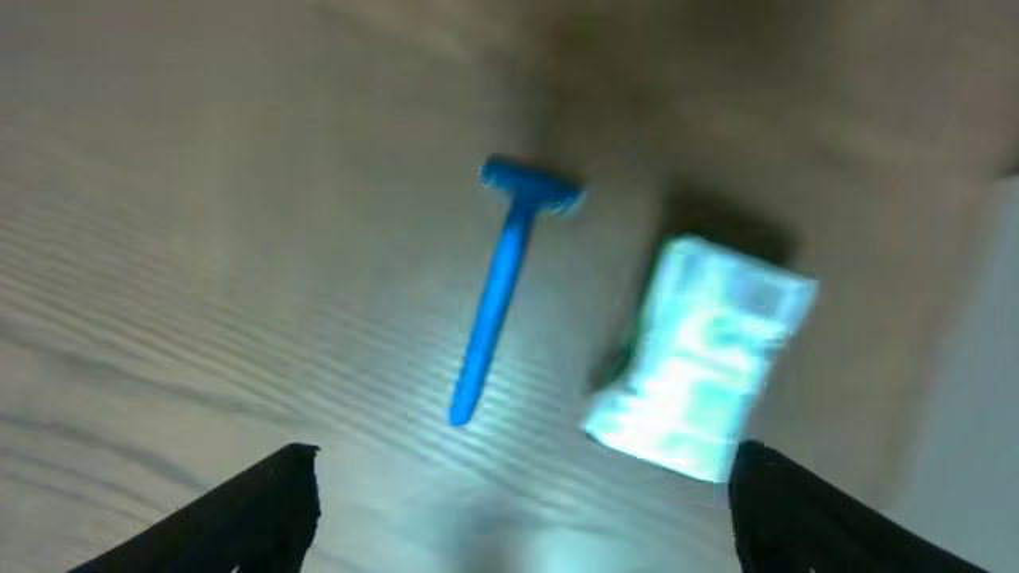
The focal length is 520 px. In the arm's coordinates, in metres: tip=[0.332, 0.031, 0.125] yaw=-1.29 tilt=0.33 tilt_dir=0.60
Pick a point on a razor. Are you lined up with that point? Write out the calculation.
Razor: at (510, 287)
Spot straight below the gripper: (542, 319)
Offset right in the picture ≈ -0.014 m
Offset up in the picture ≈ 0.014 m
Picture right, in the arm's axes = (cos(yaw), sin(yaw)) = (cos(-1.29), sin(-1.29)) = (0.277, -0.961)
Picture up, in the arm's axes = (-sin(yaw), cos(yaw)) = (0.961, 0.277)
Move = offset right × picture right + offset up × picture up = -0.014 × (0.277, -0.961) + 0.014 × (0.961, 0.277) = (0.010, 0.017) m
New position = tip + move = (0.332, 0.031) + (0.010, 0.017) = (0.342, 0.048) m
Length of the move = √(0.010² + 0.017²) = 0.01972 m
Lined up (within 0.02 m)? 0.01972 < 0.02, so yes
